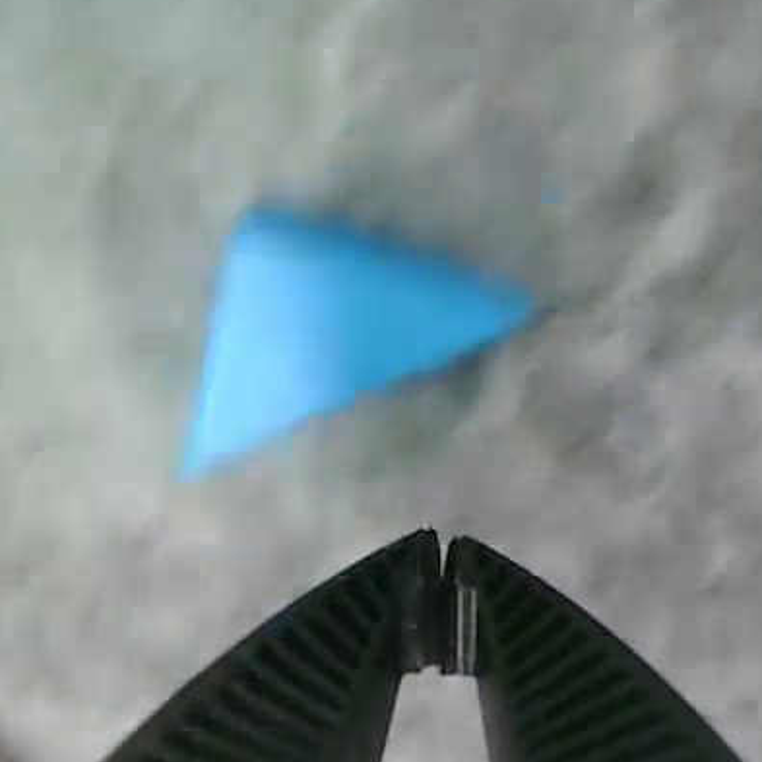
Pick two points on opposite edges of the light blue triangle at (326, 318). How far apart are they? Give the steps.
Actual size ~ 2.5 cm
Opposite edges: (278, 210), (359, 393)
Apparent size = sqrt((359 - 278)**2 + (393 - 210)**2) = 200 px
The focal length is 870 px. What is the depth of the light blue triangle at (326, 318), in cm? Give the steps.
Depth = focal length * actual size / apparent size = 870 * 2.5 / 200 = 10.9 cm
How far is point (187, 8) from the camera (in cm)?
9.4
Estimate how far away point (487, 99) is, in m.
0.097
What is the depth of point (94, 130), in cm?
10.1
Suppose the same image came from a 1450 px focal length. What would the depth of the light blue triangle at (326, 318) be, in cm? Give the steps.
Depth = focal length * actual size / apparent size = 1450 * 2.5 / 200 = 18.1 cm
